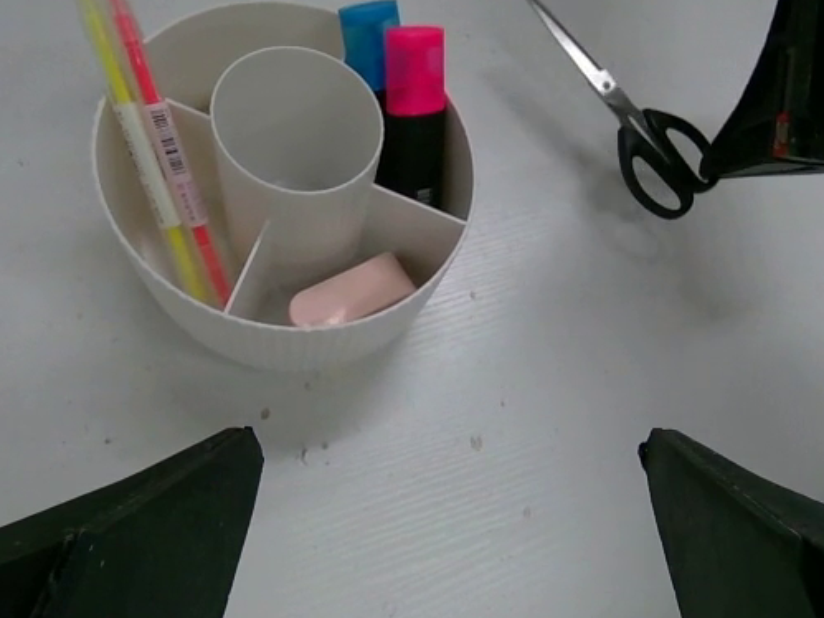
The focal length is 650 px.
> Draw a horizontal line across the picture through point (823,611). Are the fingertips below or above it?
In the picture, the fingertips are above point (823,611).
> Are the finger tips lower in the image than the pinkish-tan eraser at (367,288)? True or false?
True.
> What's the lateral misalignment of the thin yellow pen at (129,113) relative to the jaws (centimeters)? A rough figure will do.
Roughly 12 cm to the left.
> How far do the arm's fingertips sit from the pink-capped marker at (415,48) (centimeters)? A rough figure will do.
18 cm.
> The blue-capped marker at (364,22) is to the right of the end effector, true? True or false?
false
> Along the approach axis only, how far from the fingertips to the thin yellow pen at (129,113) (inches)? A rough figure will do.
Still 6 in.
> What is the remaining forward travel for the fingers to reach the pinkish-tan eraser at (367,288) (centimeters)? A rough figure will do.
Looks like 12 cm.
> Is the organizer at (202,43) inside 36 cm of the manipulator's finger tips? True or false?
true
